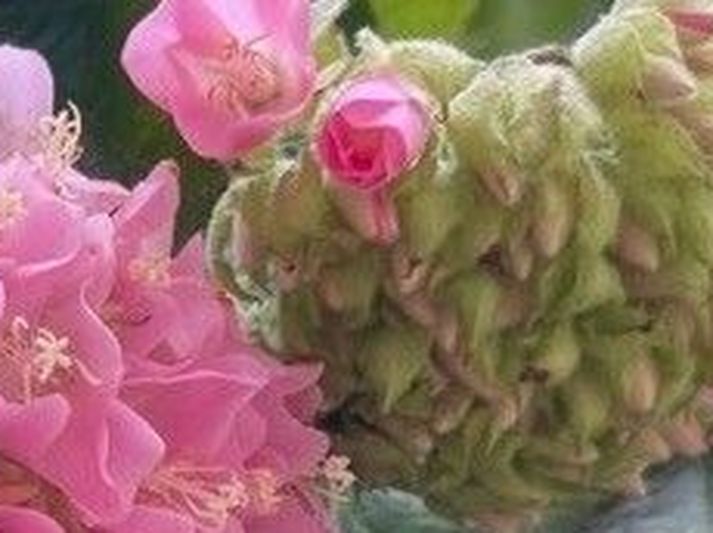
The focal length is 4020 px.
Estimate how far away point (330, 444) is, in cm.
47.2
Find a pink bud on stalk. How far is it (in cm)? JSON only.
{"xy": [373, 144], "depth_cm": 44.7}
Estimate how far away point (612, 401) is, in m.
0.46
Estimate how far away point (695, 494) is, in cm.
50.3
